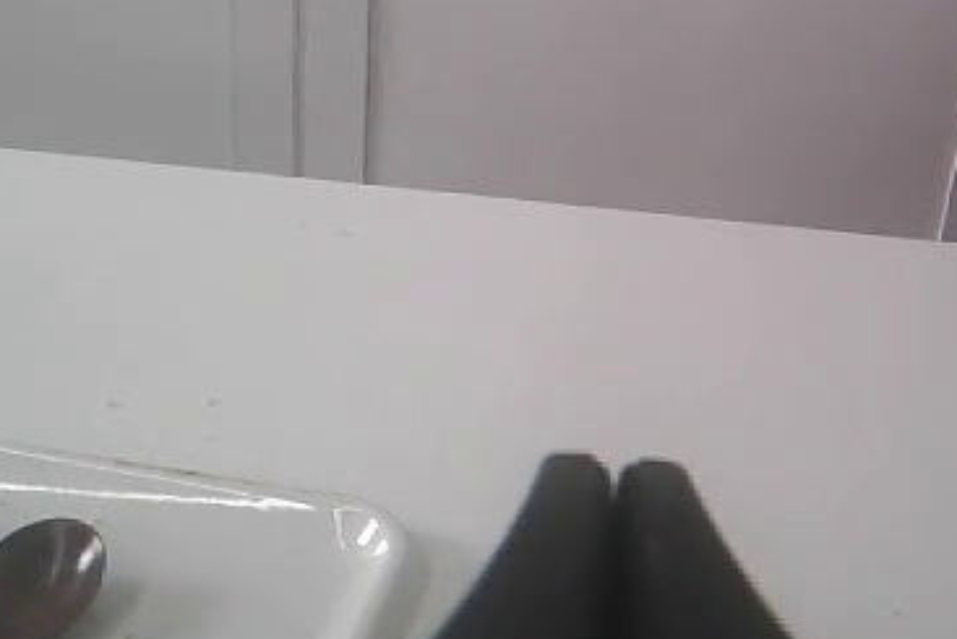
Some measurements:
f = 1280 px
**Question:** You're trying to reach the tray at column 348, row 535. Move left or right? Answer in JSON.
**Answer:** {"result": "left"}

**Question:** Project the fingertip-to-tray at column 348, row 535 vector onto the approach axis: how long is it in millimeters? Answer in JSON.
**Answer:** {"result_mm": 285}

